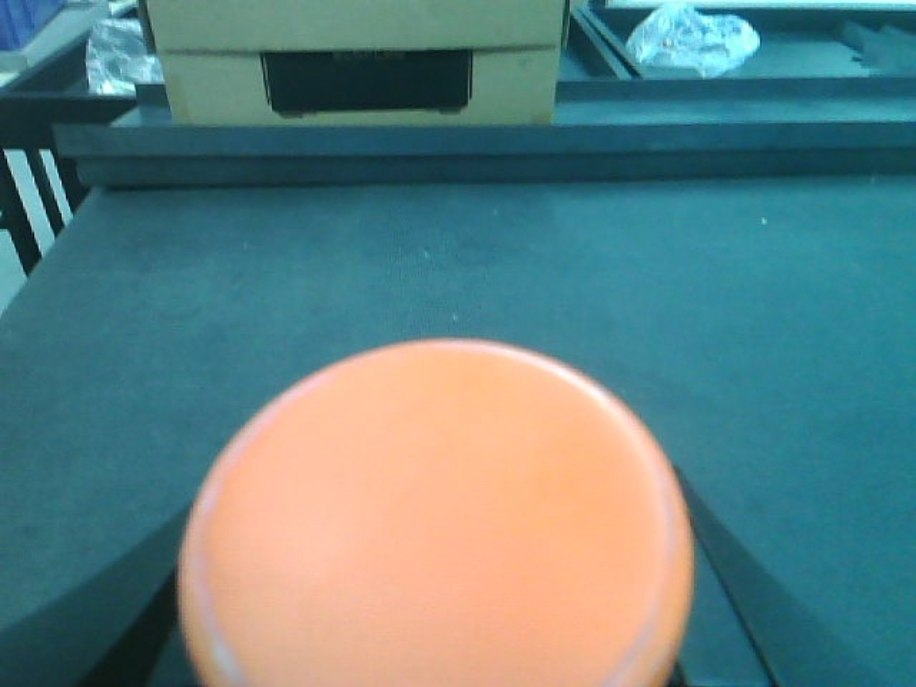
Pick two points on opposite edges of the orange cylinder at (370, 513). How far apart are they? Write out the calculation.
Actual size ≈ 6.4 cm
Endpoints: (192, 513), (684, 513)
Apparent size = 684 - 192 = 492 px
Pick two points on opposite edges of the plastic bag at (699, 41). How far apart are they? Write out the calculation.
Actual size ≈ 26.1 cm
Endpoints: (635, 28), (753, 52)
Apparent size = √((753 - 635)² + (52 - 28)²) = 120 px
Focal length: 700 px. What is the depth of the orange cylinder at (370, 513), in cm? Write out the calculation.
Depth = focal length × actual size / apparent size = 700 × 6.4 / 492 = 9.1 cm
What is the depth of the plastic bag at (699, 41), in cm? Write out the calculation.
Depth = focal length × actual size / apparent size = 700 × 26.1 / 120 = 152.2 cm
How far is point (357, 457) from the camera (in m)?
0.10
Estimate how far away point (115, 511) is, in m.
0.48
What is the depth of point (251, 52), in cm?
79.6
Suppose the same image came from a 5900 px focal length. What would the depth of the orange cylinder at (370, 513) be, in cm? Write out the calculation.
Depth = focal length × actual size / apparent size = 5900 × 6.4 / 492 = 76.7 cm
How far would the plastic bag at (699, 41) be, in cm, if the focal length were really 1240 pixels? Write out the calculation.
Depth = focal length × actual size / apparent size = 1240 × 26.1 / 120 = 269.7 cm
